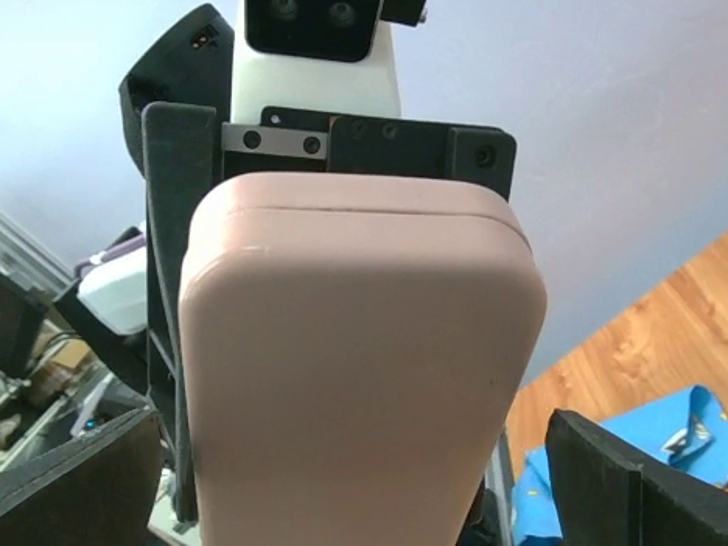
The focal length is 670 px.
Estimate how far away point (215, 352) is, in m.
0.123
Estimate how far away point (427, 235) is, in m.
0.120
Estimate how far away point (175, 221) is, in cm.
19.9
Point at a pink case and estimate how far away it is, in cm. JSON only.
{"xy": [363, 293], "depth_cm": 11.8}
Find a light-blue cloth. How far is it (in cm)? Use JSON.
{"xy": [679, 430], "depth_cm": 55.6}
